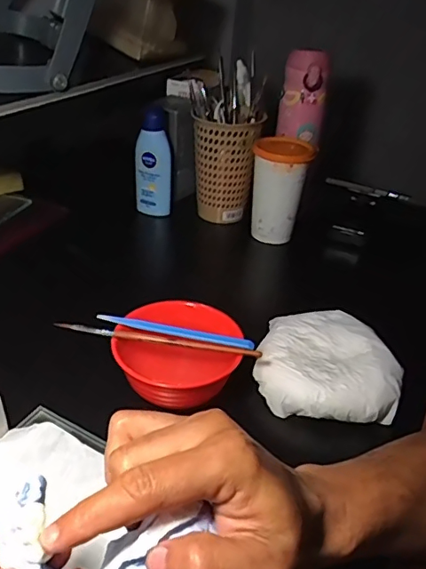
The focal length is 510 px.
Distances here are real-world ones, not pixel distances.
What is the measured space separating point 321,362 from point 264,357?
4.9cm

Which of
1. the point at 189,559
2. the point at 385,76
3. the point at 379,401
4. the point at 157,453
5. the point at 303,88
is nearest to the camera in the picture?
the point at 189,559

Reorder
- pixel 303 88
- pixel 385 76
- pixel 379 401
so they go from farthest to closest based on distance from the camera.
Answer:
pixel 385 76 > pixel 303 88 > pixel 379 401

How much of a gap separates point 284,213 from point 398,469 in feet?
1.333

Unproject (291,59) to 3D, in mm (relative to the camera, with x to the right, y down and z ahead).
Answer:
(99, -284, 651)

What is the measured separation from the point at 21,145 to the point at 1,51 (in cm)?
17.4

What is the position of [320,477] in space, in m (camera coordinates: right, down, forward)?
(0.061, 0.109, 0.288)

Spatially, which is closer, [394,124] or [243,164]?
[243,164]

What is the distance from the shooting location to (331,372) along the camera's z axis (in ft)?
1.417

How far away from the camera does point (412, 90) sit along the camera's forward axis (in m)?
0.974

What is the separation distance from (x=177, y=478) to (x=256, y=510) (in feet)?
0.130

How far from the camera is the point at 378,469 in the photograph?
0.987ft

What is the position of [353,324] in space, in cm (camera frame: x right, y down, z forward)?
(13.0, 3.7, 47.4)

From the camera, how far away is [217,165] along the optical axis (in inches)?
26.69

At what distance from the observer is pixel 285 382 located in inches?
16.87

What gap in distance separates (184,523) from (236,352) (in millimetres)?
202

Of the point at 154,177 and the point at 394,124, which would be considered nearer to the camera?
the point at 154,177

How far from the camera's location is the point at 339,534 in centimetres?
26.4

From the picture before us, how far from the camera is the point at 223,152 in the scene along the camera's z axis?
0.667 metres

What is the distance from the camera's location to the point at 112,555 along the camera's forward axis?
226mm

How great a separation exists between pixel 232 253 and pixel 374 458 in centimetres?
43.0

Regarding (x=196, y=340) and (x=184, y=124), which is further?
(x=184, y=124)

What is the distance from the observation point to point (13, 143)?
794mm
